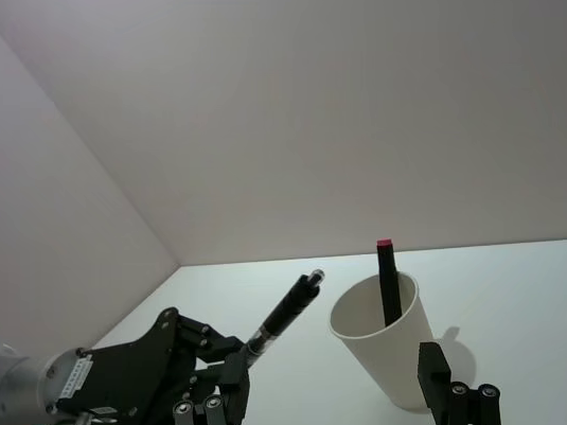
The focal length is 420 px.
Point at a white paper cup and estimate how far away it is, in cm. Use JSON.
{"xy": [387, 351], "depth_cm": 35.6}
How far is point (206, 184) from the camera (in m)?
0.795
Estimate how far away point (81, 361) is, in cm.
31.7
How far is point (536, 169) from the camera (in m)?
0.463
